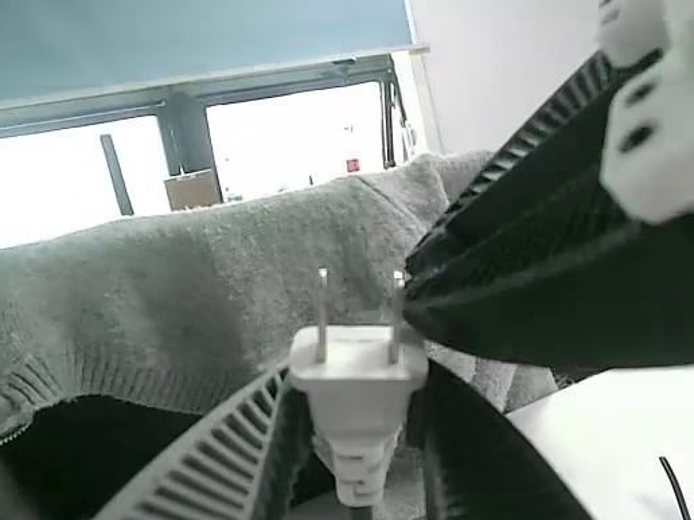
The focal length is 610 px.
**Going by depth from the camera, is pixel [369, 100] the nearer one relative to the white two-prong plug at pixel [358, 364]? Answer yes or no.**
No

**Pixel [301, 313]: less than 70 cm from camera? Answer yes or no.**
Yes

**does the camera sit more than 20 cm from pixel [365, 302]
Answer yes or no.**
Yes

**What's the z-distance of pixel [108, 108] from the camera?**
183.5 cm

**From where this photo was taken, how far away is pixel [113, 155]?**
181.8 cm

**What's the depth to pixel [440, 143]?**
221.9 cm

